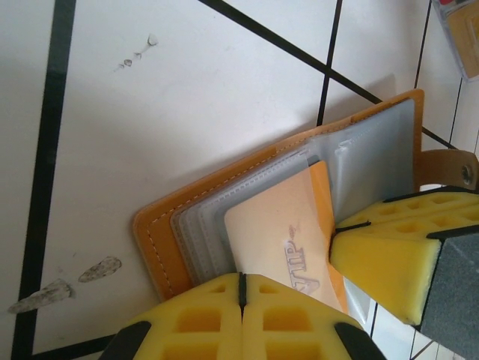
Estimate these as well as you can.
<question>Which way, and how far, should the hand shift sideways to be centered on the card holder seen at [157, 224]? Measure in mm. Number only. Count right as positive.</question>
<answer>-24</answer>
